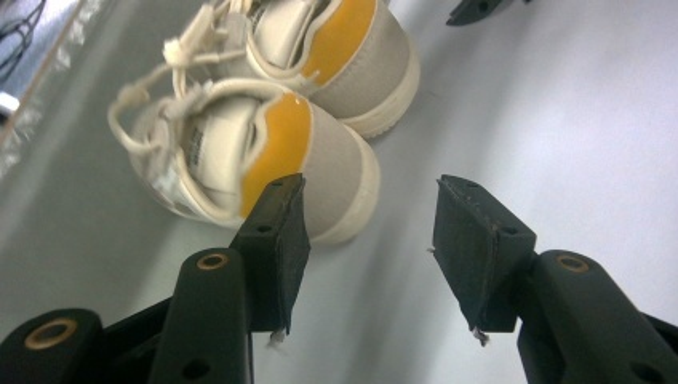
Query: Please tell me the depth of the spot at pixel 480,261 as seen from the camera. Give it in metres. Roughly is fine. Just the number.
Result: 0.08
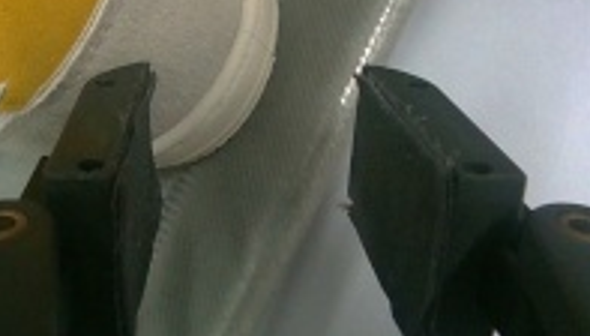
Query: Please tell me the depth of the spot at pixel 202,226 as seen from the camera. Give it in metres. Roughly is fine. Just the number.
Result: 0.14
